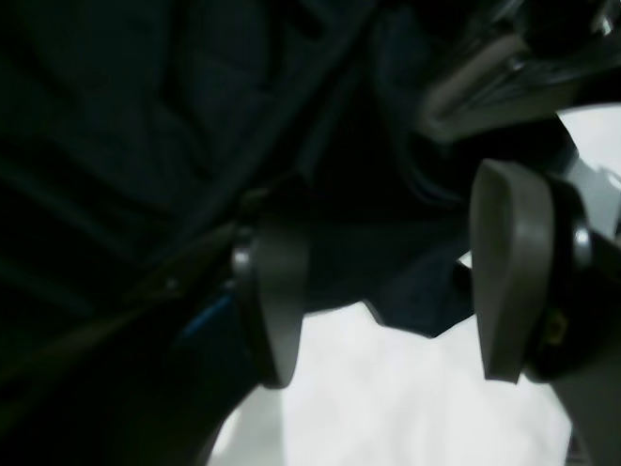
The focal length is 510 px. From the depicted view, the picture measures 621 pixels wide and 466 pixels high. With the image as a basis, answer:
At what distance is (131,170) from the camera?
0.944ft

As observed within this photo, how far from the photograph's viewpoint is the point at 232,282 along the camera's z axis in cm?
8.9

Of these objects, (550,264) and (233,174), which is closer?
(550,264)

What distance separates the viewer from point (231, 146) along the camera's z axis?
12.26 inches

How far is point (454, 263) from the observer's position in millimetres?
339

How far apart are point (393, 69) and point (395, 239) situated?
4.99 inches

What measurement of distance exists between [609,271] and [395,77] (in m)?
0.311

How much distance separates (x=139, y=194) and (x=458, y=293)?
205 mm

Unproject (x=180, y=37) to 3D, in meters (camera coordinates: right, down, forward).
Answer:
(-0.074, -0.115, 0.317)

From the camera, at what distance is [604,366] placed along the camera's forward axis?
73mm

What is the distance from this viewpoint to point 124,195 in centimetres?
28.4

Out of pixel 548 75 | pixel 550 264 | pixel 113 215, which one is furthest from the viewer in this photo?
pixel 113 215

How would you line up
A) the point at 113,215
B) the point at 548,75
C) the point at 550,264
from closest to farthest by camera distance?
the point at 550,264
the point at 548,75
the point at 113,215

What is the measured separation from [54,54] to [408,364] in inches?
10.30

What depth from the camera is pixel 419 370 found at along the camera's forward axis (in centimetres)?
31.8

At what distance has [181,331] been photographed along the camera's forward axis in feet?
0.257

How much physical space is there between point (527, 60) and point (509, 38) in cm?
1.1

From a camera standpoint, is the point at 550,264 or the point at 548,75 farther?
the point at 548,75

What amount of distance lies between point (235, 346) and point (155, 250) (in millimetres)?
201

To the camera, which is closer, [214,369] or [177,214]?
[214,369]

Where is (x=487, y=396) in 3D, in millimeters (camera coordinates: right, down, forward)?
(119, 111, 329)

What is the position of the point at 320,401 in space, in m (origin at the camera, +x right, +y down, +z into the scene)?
(0.007, 0.096, 0.295)

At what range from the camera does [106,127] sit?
29.0cm
